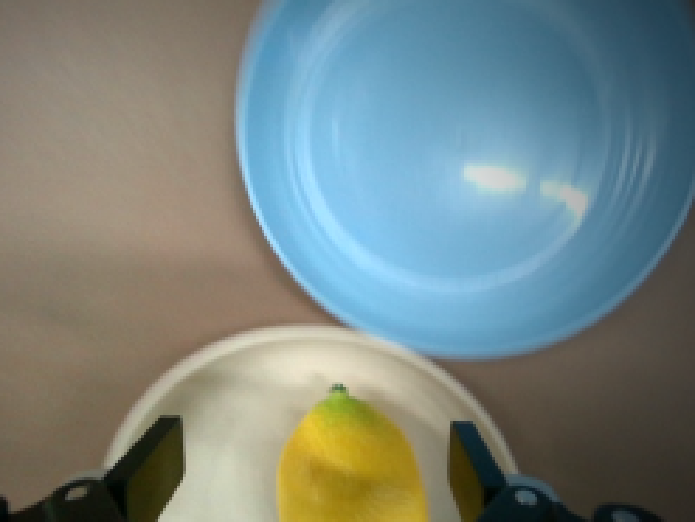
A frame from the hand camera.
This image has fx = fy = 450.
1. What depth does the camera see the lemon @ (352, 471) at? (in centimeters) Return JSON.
{"estimate_cm": 17.5}
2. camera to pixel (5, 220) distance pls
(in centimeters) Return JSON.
{"estimate_cm": 22.2}
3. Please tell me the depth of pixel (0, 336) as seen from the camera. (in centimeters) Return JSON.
{"estimate_cm": 22.5}
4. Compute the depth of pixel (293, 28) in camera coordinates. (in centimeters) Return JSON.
{"estimate_cm": 19.5}
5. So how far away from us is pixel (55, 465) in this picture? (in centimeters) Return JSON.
{"estimate_cm": 22.7}
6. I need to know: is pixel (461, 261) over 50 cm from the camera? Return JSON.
{"estimate": false}
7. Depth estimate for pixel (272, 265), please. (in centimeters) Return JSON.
{"estimate_cm": 21.9}
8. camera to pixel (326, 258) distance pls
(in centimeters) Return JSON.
{"estimate_cm": 20.3}
